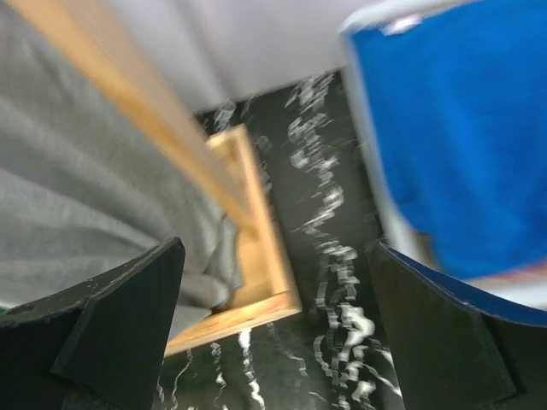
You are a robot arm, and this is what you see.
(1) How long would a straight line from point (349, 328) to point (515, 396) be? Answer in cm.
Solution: 30.6 cm
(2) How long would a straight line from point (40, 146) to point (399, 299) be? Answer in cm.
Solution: 21.8 cm
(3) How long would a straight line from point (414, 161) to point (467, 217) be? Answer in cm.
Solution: 6.4 cm
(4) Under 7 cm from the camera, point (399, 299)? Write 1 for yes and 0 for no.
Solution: 0
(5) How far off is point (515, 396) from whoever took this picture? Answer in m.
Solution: 0.062 m
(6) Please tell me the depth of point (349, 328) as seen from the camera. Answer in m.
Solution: 0.353 m
